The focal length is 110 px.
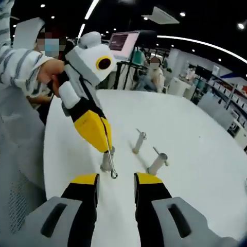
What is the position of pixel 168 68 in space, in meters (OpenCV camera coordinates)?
(1.768, -2.115, 3.619)

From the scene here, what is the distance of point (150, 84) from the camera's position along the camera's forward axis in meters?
2.10

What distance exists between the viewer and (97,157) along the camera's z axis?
238 millimetres

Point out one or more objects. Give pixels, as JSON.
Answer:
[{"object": "cotter pin", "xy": [111, 162]}]

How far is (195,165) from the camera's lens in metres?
0.27

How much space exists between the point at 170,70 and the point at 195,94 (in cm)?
129.6

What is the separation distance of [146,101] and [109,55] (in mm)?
466

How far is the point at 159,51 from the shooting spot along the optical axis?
4.73 m

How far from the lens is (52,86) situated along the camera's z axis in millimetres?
163

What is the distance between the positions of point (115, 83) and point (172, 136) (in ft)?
2.37

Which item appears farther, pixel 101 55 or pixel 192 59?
pixel 192 59

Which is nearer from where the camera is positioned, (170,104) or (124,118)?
(124,118)

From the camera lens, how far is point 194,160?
293 mm

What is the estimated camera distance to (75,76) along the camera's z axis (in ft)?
0.44

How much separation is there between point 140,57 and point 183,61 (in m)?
4.27

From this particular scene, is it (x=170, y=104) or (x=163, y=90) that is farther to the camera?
(x=163, y=90)

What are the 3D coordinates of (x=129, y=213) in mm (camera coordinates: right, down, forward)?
(15, 161, 146)

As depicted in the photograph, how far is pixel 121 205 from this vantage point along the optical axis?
0.16 metres
